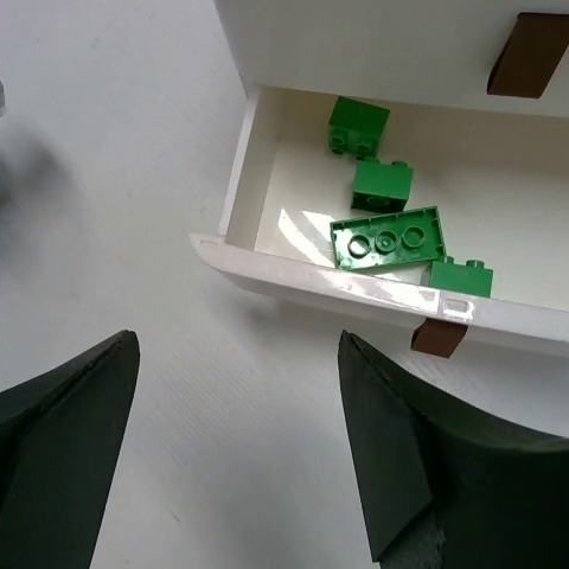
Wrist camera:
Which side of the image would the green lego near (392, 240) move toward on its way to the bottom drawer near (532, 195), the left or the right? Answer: Right.
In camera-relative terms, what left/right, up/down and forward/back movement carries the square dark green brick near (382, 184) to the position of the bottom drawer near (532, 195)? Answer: 96mm to the right; 2mm down; 16mm forward.
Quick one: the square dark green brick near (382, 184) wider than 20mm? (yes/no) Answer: Yes.
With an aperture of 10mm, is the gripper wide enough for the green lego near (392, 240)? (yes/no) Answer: No.
